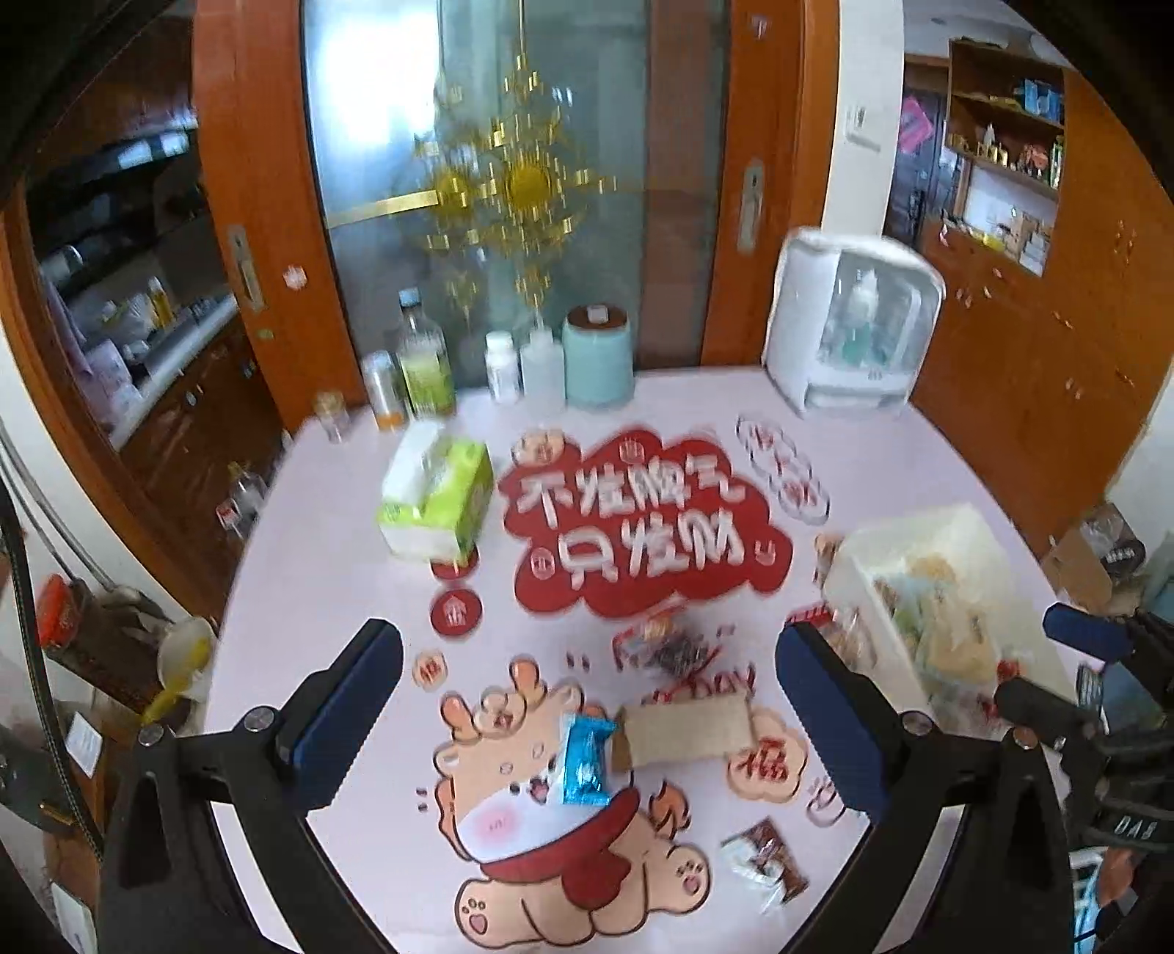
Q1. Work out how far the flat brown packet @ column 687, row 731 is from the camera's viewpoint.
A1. ~13.3 inches

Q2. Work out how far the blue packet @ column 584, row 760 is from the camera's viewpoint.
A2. ~12.3 inches

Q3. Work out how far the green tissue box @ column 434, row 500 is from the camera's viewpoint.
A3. ~17.6 inches

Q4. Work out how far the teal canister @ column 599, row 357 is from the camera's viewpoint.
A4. ~23.9 inches

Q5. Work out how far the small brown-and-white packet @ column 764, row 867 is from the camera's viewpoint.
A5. ~10.0 inches

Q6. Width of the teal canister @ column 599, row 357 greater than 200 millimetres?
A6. no

